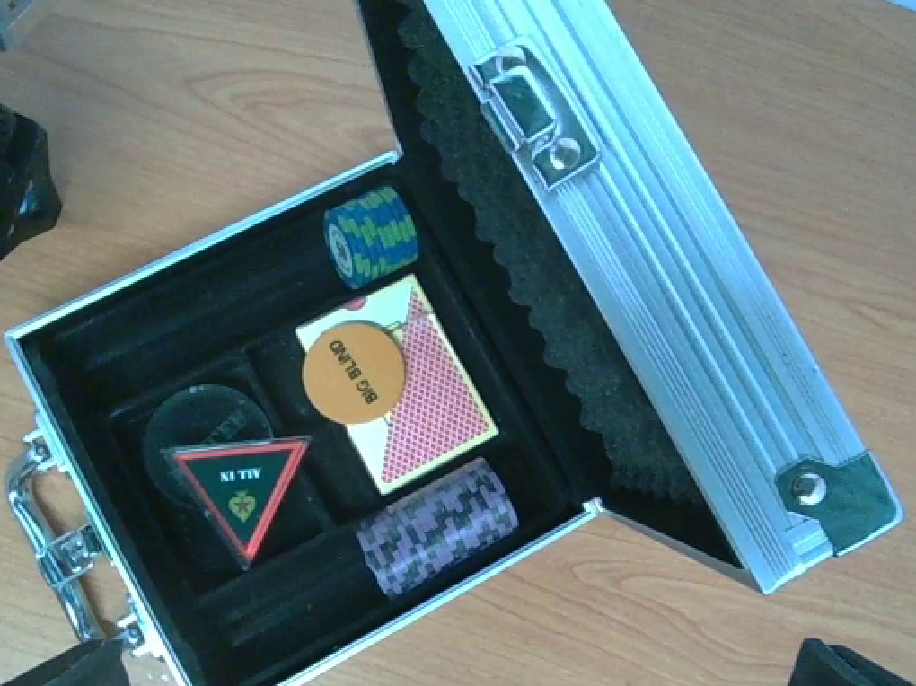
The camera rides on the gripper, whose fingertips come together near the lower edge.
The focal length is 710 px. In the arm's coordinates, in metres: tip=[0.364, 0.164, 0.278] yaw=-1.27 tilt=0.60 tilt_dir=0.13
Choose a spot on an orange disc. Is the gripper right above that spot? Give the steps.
Orange disc: at (354, 367)
Where the gripper would land: (406, 575)
Gap right in the image ≈ -0.026 m
Gap up in the image ≈ 0.097 m
Image right, in the arm's axes = (cos(yaw), sin(yaw)) = (cos(-1.27), sin(-1.27)) = (0.296, -0.955)
Image up, in the arm's axes = (-sin(yaw), cos(yaw)) = (0.955, 0.296)
Move = gap right * image right + gap up * image up = -0.026 * (0.296, -0.955) + 0.097 * (0.955, 0.296) = (0.085, 0.054) m
Goal = tip + move = (0.364, 0.164) + (0.085, 0.054) = (0.449, 0.218) m
Length of the move = sqrt(0.085^2 + 0.054^2) = 0.101 m
Lined up (within 0.02 m)? 0.101 >= 0.02, so no
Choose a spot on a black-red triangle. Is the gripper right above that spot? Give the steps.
Black-red triangle: at (239, 480)
Where the gripper would land: (406, 575)
Gap right in the image ≈ -0.080 m
Gap up in the image ≈ 0.043 m
Image right, in the arm's axes = (cos(yaw), sin(yaw)) = (cos(-1.27), sin(-1.27)) = (0.296, -0.955)
Image up, in the arm's axes = (-sin(yaw), cos(yaw)) = (0.955, 0.296)
Move = gap right * image right + gap up * image up = -0.080 * (0.296, -0.955) + 0.043 * (0.955, 0.296) = (0.017, 0.089) m
Goal = tip + move = (0.364, 0.164) + (0.017, 0.089) = (0.381, 0.253) m
Length of the move = sqrt(0.017^2 + 0.089^2) = 0.091 m
Lined up (within 0.02 m)? 0.091 >= 0.02, so no
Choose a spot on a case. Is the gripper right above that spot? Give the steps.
Case: at (658, 395)
Where the gripper would land: (406, 575)
Gap right in the image ≈ 0.040 m
Gap up in the image ≈ 0.046 m
Image right, in the arm's axes = (cos(yaw), sin(yaw)) = (cos(-1.27), sin(-1.27)) = (0.296, -0.955)
Image up, in the arm's axes = (-sin(yaw), cos(yaw)) = (0.955, 0.296)
Move = gap right * image right + gap up * image up = 0.040 * (0.296, -0.955) + 0.046 * (0.955, 0.296) = (0.056, -0.025) m
Goal = tip + move = (0.364, 0.164) + (0.056, -0.025) = (0.420, 0.139) m
Length of the move = sqrt(0.056^2 + (-0.025)^2) = 0.061 m
Lined up (within 0.02 m)? 0.061 >= 0.02, so no
